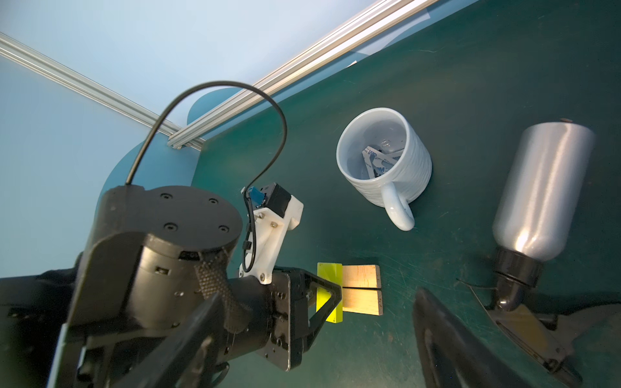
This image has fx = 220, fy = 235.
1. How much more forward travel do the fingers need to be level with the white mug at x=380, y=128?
Estimated 8.9 in.
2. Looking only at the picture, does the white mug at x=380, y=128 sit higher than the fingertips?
Yes.
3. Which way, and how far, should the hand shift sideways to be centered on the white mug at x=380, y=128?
I'd say 3.7 in right.
